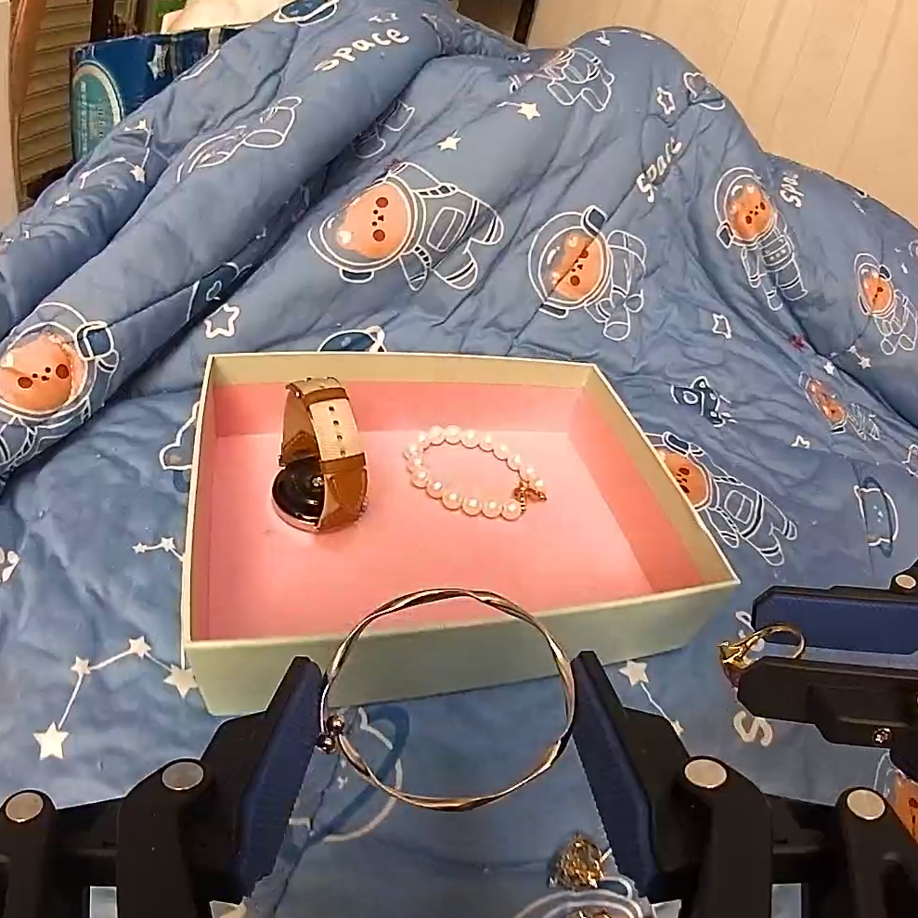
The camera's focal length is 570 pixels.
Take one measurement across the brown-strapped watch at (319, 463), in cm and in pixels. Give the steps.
Real span ≈ 6.2 cm
Edge pixels: (319, 379), (319, 532)
Span in the image = 532 - 379 = 153 px
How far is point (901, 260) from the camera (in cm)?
43.1
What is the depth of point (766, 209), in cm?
37.9
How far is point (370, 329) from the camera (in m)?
0.327
